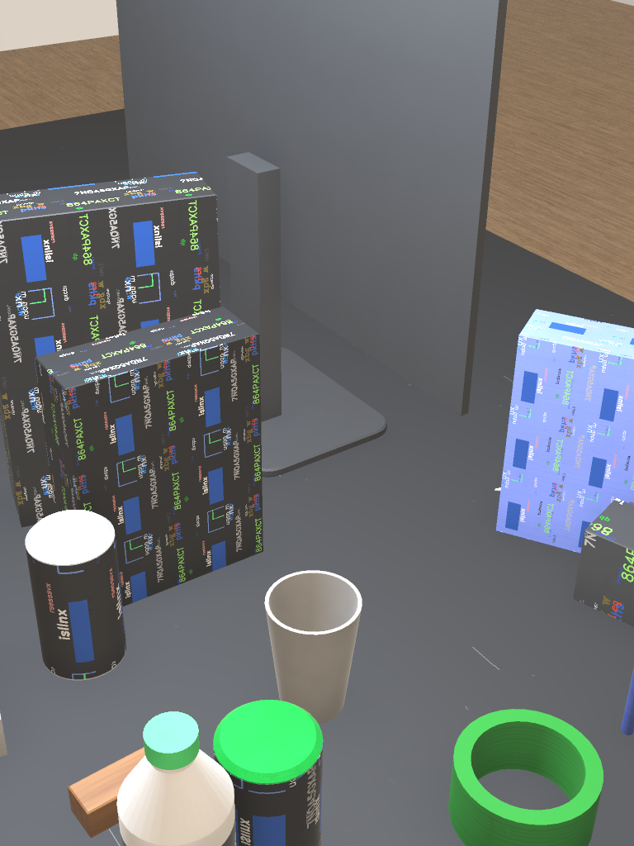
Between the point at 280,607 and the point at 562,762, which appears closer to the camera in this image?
the point at 562,762

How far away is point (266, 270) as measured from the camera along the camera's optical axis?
3.669 feet

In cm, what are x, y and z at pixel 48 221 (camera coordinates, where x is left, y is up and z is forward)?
(21.6, 16.2, 92.4)

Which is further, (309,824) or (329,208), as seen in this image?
(329,208)

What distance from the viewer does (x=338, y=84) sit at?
3.161 ft

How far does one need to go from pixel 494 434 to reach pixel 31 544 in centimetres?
54.4

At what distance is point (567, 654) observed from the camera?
92.7 cm

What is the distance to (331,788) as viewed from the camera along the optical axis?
81.0 cm

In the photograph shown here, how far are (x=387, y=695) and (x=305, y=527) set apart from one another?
0.222 m

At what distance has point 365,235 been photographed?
995 mm

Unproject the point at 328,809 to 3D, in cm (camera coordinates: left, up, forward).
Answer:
(-0.8, -26.7, 79.5)

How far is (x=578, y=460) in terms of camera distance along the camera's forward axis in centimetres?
99.2

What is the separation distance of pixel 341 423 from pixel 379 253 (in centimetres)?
26.3

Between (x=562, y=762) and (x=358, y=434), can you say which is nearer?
(x=562, y=762)

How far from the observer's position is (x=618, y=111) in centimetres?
439.1

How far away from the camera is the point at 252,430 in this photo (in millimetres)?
961

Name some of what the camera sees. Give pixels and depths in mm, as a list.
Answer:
- box (161, 444): 913 mm

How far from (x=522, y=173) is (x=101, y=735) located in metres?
3.235
